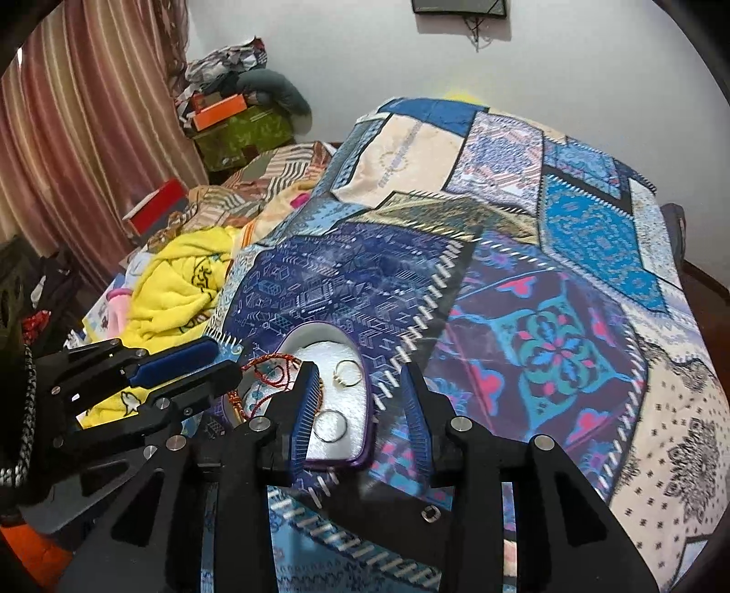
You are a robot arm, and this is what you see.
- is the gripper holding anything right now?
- no, jaws are open and empty
- Which has more distance from the camera: the yellow blanket at (x=182, y=283) or the bedspread at (x=547, y=347)?
- Looks like the yellow blanket.
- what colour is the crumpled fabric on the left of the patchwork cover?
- bright yellow
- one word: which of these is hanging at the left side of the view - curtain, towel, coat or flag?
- curtain
- Depth to the purple-rimmed jewelry box at (x=367, y=438), please. Round it.
- I'd say 0.15 m.
